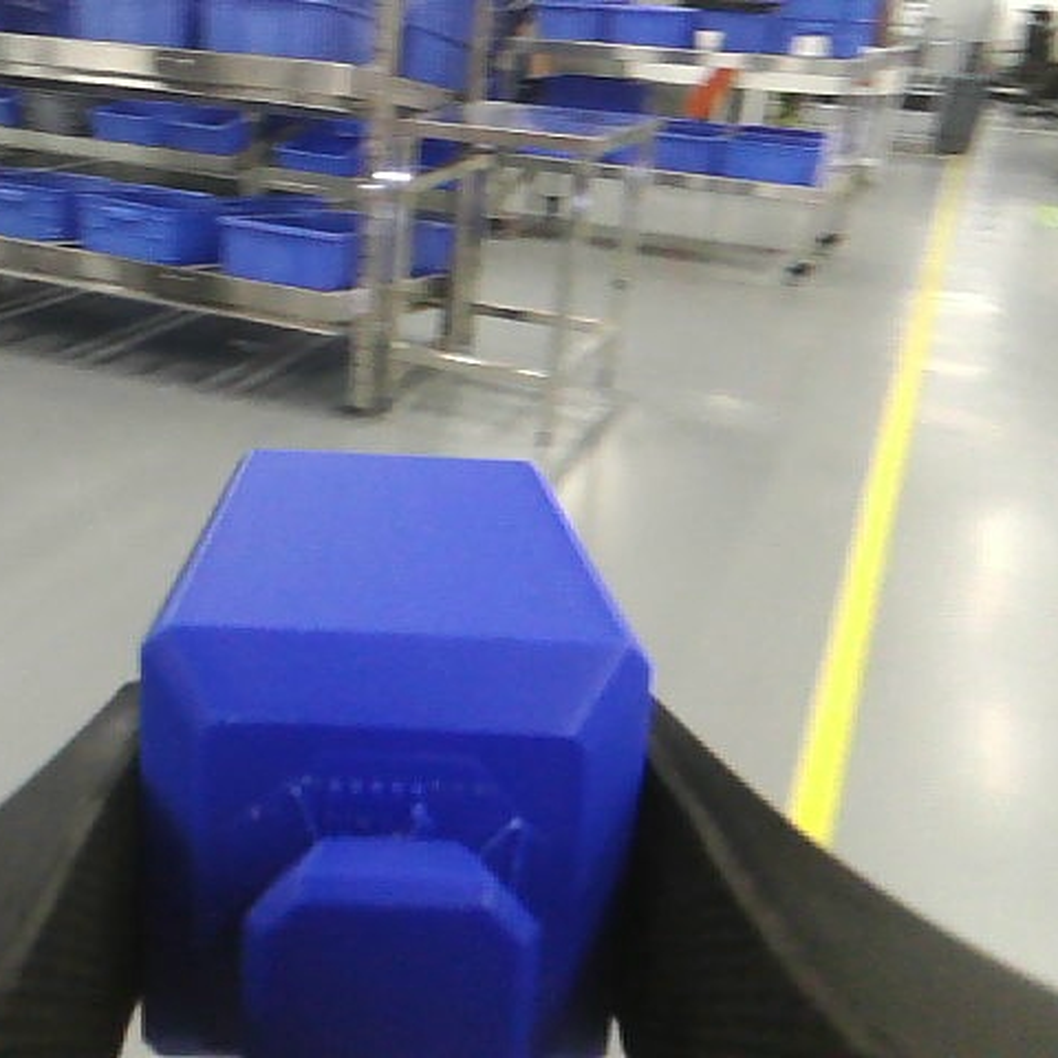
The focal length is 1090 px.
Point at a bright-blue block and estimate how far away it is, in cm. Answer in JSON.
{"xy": [389, 651], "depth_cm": 11.3}
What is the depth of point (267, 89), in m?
2.71
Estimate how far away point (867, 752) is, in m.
1.75
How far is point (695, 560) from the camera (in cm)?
231.0
